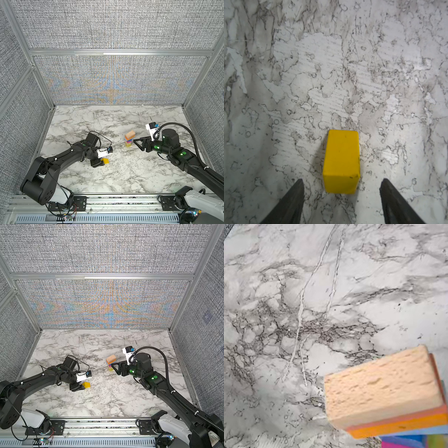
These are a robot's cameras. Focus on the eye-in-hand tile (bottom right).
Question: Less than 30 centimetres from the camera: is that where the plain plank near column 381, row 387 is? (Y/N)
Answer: Y.

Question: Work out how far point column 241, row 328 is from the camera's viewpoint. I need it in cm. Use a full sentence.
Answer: The depth of point column 241, row 328 is 50.7 centimetres.

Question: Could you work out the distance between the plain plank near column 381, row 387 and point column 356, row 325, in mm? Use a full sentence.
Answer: Between the plain plank near column 381, row 387 and point column 356, row 325, the distance is 238 millimetres.

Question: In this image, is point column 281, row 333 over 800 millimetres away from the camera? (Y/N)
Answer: N.

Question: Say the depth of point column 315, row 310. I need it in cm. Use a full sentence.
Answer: In this image, the depth of point column 315, row 310 is roughly 44.7 centimetres.

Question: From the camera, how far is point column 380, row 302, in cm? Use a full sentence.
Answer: Along the camera's viewing axis, point column 380, row 302 is 40.3 centimetres out.

